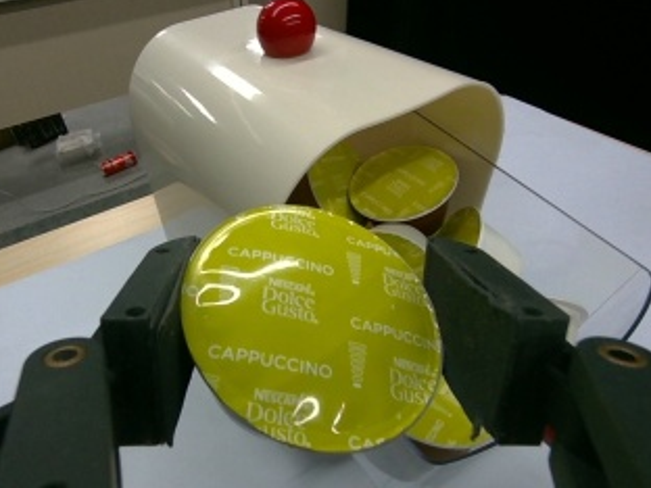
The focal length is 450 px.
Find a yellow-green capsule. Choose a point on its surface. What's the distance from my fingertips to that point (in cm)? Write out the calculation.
Where the fingertips would meet: at (316, 263), depth ≈ 11.2 cm
Yellow-green capsule: at (309, 328), depth ≈ 8.5 cm
Ahead = object depth - fingertip depth = 8.5 - 11.2 = -2.7 cm
Right of the fingertips ≈ -0.4 cm
Down from the fingertips ≈ 1.1 cm
Straight-line distance = √(ahead² + right² + down²) = √((-2.7)² + (-0.4)² + 1.1²) = 2.9 cm
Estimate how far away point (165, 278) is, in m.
0.081
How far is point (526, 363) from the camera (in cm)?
7.1
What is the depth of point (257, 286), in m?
0.087
